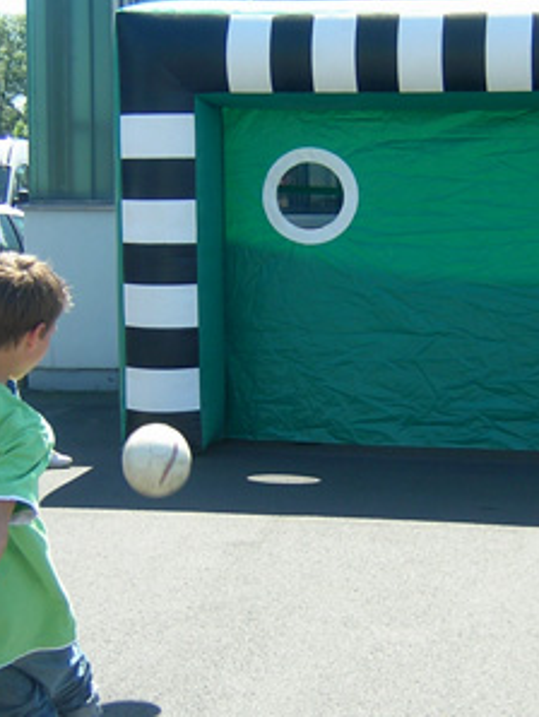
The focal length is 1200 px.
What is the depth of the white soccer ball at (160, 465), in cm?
365.6
